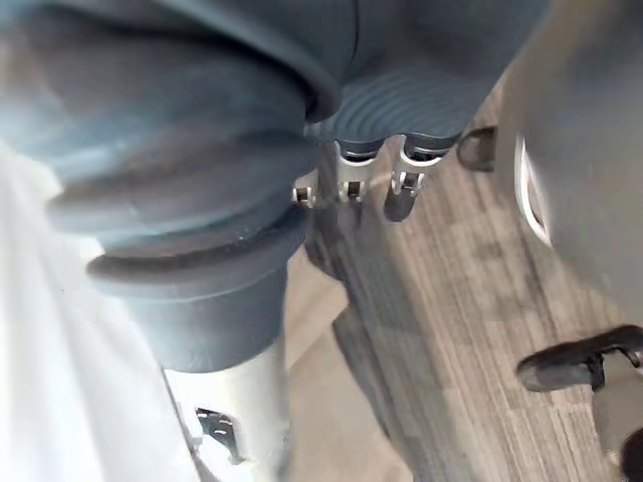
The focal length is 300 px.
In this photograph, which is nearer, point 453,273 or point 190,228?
point 190,228

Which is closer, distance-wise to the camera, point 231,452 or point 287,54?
point 287,54

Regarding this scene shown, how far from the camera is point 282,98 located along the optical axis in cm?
5.6

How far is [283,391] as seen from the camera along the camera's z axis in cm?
8.5

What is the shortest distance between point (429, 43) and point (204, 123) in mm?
59

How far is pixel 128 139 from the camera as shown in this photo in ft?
0.15

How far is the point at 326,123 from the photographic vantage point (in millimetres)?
89

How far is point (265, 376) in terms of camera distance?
0.08m

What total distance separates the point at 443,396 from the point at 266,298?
26.21 inches

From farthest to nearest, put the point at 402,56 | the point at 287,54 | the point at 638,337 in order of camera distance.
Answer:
the point at 638,337 > the point at 402,56 > the point at 287,54

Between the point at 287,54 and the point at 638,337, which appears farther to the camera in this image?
the point at 638,337

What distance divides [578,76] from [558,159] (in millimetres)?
39

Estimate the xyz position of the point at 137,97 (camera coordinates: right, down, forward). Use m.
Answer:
(-0.026, -0.023, 0.045)

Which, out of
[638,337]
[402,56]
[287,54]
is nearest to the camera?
[287,54]

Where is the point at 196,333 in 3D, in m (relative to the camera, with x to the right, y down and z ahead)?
(-0.024, 0.017, 0.062)

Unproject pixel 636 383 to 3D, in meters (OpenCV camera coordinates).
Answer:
(0.487, 0.200, 0.441)

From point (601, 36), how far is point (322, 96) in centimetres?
13.9

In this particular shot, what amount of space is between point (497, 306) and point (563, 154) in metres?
0.46

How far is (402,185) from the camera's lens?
0.473 feet

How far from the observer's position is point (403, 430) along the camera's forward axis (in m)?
0.65

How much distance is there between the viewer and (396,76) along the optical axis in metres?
0.08

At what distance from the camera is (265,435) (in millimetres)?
83

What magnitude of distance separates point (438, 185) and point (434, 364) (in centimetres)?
35.0
